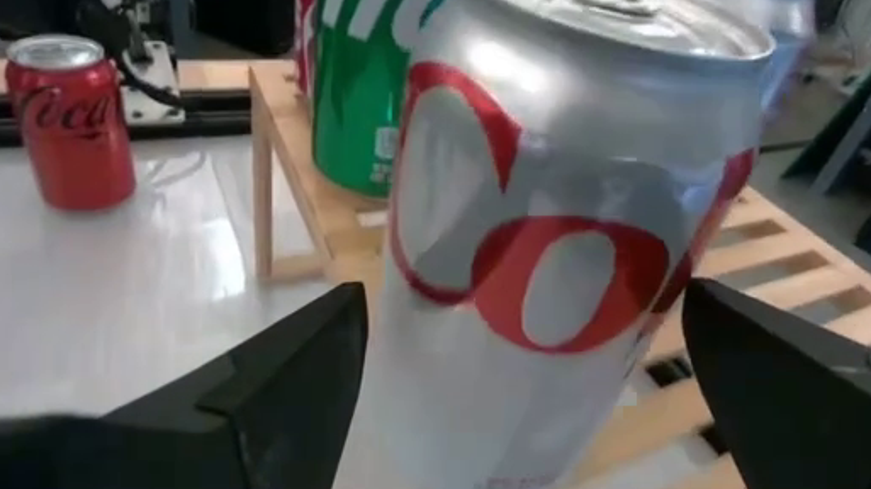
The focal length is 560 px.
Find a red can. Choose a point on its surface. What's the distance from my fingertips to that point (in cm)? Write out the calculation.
Where the fingertips would meet: pixel (524, 316), depth ≈ 10.9 cm
Red can: pixel (60, 70), depth ≈ 36.6 cm
Forward = object depth - fingertip depth = 36.6 - 10.9 = 25.7 cm
Right of the fingertips ≈ -28.4 cm
Down from the fingertips ≈ -12.0 cm
Total distance = sqrt(forward^2 + right^2 + down^2) = sqrt(25.7^2 + (-28.4)^2 + (-12.0)^2) = 40.1 cm
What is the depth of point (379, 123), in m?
0.21
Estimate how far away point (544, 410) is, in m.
0.11
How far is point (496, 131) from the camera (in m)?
0.08
